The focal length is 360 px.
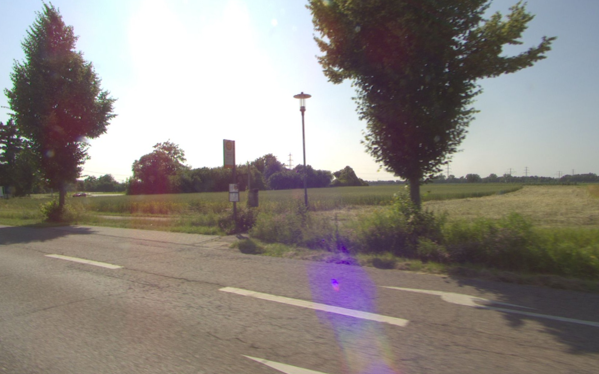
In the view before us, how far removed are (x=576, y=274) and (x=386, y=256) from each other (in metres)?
3.81

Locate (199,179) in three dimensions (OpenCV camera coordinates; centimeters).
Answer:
(-2141, -150, 7622)

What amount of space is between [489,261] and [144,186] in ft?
227

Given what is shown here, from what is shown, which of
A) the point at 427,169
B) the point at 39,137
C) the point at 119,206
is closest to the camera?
the point at 427,169

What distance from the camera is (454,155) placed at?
9390mm

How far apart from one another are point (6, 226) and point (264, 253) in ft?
46.1

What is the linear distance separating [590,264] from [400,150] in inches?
180

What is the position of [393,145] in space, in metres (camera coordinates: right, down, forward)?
(2.37, -1.00, 8.93)

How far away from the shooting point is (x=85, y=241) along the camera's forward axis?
38.3 ft

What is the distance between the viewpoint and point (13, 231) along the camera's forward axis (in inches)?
564

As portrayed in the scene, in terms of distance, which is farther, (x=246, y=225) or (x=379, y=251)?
(x=246, y=225)

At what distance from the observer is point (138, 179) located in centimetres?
6677

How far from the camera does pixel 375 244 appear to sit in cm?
971

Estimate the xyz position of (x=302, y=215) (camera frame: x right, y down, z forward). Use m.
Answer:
(0.10, 0.97, 12.37)

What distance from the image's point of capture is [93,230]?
595 inches

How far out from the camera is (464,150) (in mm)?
9562

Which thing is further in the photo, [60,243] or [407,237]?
[60,243]

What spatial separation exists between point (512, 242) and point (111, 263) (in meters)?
9.08

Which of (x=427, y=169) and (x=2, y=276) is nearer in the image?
(x=2, y=276)

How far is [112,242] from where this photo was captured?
11255mm

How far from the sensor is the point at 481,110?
9.93 metres

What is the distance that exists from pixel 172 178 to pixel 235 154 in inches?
2679

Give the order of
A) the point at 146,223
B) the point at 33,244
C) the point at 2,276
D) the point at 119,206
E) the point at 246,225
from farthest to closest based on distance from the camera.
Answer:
the point at 119,206 → the point at 146,223 → the point at 246,225 → the point at 33,244 → the point at 2,276
